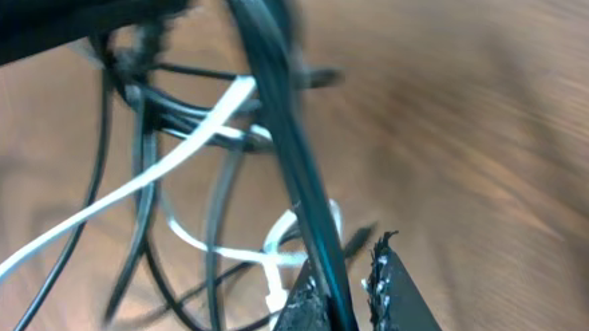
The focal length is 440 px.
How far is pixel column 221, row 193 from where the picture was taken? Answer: 14.5 inches.
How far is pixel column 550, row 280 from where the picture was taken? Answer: 10.5 inches.
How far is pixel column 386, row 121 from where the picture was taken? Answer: 14.0 inches.
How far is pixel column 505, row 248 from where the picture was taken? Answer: 11.1 inches.
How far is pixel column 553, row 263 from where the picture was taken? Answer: 10.6 inches.
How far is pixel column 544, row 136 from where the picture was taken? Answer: 12.2 inches.
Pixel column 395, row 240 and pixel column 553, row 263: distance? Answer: 4.1 inches.
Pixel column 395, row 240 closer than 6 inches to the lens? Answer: No.
